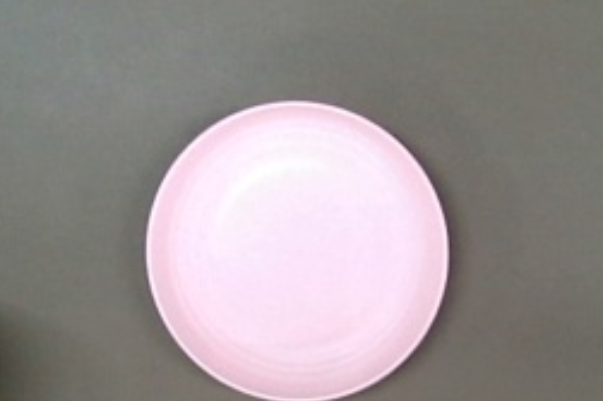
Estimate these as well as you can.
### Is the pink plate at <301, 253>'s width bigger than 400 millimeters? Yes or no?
No.

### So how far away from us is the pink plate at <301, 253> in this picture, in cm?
63.2 centimeters from the camera.

